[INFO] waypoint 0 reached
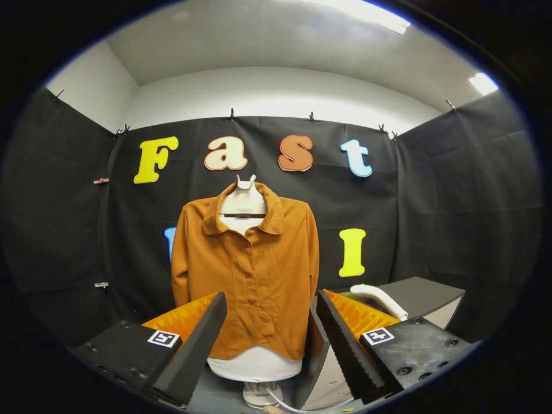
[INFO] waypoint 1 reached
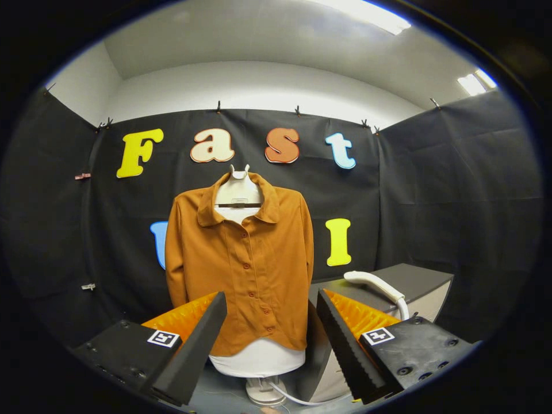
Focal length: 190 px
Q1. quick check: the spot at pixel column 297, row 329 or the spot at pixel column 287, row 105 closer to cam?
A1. Between the spot at pixel column 297, row 329 and the spot at pixel column 287, row 105, the one more in the foreground is the spot at pixel column 297, row 329.

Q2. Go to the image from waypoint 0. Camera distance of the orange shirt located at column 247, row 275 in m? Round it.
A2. The orange shirt located at column 247, row 275 has a depth from the camera of 0.47 meters.

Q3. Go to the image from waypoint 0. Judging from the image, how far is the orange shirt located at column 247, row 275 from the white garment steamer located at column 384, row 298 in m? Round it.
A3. distance from the orange shirt located at column 247, row 275 to the white garment steamer located at column 384, row 298 is roughly 0.41 meters

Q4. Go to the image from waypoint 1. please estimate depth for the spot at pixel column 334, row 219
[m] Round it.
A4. The camera sees the spot at pixel column 334, row 219 at a depth of 1.08 meters.

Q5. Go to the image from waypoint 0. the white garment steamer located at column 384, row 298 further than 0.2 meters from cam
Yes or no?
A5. Yes

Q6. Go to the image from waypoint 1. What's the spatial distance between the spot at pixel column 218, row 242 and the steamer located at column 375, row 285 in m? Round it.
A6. The distance of the spot at pixel column 218, row 242 from the steamer located at column 375, row 285 is about 0.50 meters.

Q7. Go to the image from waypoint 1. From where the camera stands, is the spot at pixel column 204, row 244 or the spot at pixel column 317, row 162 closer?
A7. Comparing how far the spot at pixel column 204, row 244 and the spot at pixel column 317, row 162 are from the camera, the nearer is the spot at pixel column 204, row 244.

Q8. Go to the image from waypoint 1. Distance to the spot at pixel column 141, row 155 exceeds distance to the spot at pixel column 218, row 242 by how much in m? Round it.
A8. The spot at pixel column 141, row 155 sits deeper in the scene than the spot at pixel column 218, row 242, by 0.32 meters.

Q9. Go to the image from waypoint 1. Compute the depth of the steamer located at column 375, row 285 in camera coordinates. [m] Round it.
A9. Measured from the camera, the steamer located at column 375, row 285 is 0.49 meters away.

